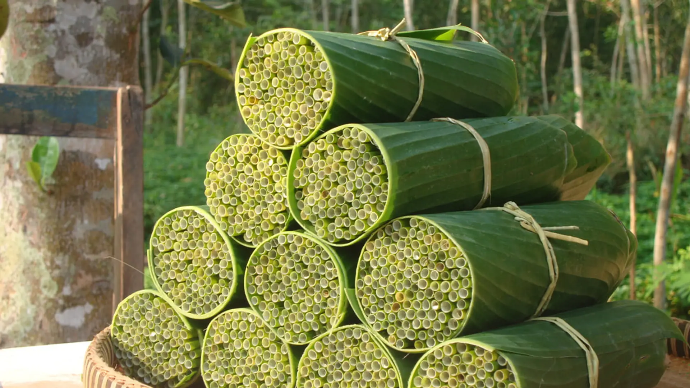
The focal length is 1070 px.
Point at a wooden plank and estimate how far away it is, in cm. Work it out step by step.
Location: (129, 194)
Edges: (113, 308), (129, 86)
Apparent size = sqrt((129 - 113)^2 + (308 - 86)^2) = 223 px
Physical size ≈ 18.5 cm
Depth = focal length * physical size / apparent size = 1070 * 18.5 / 223 = 88.8 cm
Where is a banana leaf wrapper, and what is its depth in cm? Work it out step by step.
Location: (441, 168)
Edges: (288, 189), (571, 152)
Apparent size = sqrt((571 - 288)^2 + (189 - 152)^2) = 285 px
Physical size ≈ 18.3 cm
Depth = focal length * physical size / apparent size = 1070 * 18.3 / 285 = 68.7 cm
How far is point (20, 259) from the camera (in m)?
1.061
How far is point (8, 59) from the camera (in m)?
1.060
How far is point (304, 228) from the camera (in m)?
0.680
